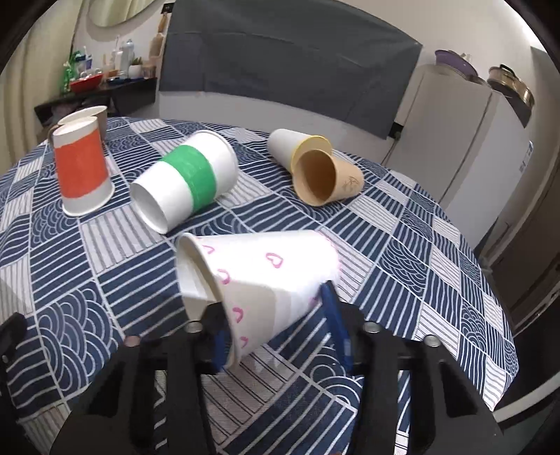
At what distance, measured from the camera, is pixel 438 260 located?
261mm

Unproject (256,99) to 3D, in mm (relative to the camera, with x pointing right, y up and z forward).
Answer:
(-99, 588, 819)

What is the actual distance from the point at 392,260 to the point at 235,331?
0.219 meters

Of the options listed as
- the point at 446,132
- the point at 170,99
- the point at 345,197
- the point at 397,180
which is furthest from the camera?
the point at 170,99

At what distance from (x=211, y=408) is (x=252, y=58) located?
1.028 meters

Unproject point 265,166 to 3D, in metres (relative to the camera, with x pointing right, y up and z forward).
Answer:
(-0.021, 0.101, 0.318)

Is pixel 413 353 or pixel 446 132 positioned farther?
pixel 446 132

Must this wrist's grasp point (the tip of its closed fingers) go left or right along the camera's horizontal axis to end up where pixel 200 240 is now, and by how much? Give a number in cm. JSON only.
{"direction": "left", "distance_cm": 3.6}

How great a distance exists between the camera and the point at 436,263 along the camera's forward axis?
257 millimetres

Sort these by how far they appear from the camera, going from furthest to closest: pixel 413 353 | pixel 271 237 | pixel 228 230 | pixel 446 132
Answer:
pixel 446 132 → pixel 228 230 → pixel 271 237 → pixel 413 353

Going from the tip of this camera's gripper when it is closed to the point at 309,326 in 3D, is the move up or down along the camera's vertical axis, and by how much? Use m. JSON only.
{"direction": "down", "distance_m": 0.033}

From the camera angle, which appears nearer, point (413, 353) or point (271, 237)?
point (413, 353)

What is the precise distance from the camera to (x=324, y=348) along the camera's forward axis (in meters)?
0.138

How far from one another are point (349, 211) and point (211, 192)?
7.42 inches

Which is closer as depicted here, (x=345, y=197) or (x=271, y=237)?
(x=271, y=237)

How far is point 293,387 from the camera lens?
0.111 m

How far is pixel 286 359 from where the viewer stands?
0.412 feet

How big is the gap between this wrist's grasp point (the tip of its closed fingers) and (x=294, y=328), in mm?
37

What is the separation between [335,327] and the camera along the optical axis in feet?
0.291

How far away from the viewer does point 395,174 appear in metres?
0.501

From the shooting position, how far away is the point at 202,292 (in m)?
0.127

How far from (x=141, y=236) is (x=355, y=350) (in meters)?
0.185

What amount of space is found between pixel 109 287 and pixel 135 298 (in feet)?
0.085

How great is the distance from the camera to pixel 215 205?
0.222 meters

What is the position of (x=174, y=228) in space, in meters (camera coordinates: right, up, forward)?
(-0.097, 0.004, 0.183)

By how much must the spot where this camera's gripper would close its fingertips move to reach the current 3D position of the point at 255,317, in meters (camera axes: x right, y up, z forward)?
(-0.011, 0.000, -0.040)

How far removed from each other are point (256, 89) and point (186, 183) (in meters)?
0.858
